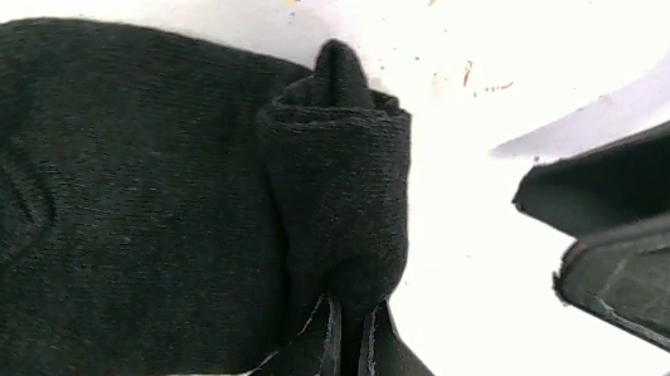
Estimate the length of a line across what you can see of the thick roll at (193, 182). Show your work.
Physical size ~ 9.3 cm
Opposite edges: (193, 39), (193, 372)
Size in pixels = 372 - 39 = 333 px
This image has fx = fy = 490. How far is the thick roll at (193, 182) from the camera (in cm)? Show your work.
Distance = focal length * physical size / size in pixels = 490 * 9.3 / 333 = 13.7 cm
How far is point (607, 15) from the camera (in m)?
0.195
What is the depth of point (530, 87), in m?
0.187
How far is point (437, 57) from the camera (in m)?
0.163
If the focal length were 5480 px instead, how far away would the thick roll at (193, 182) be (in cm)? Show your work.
Distance = focal length * physical size / size in pixels = 5480 * 9.3 / 333 = 153.0 cm
